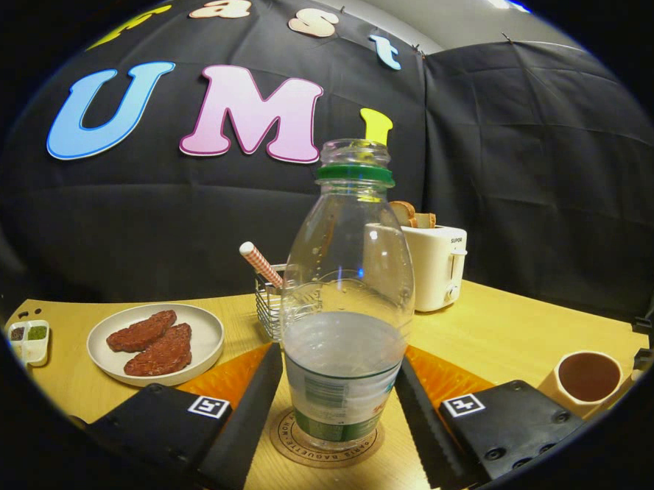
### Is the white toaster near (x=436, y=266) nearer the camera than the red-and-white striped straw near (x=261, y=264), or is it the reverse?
red-and-white striped straw

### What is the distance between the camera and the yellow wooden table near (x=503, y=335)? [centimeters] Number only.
28.7

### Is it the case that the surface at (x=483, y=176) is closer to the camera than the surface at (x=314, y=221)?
No

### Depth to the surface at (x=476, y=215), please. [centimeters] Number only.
83.0

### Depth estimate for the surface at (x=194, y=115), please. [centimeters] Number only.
38.2

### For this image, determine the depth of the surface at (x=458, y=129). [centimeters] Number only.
83.9

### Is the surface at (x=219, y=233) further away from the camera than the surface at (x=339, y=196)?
Yes

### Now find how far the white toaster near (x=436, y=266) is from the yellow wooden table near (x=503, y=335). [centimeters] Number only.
18.4

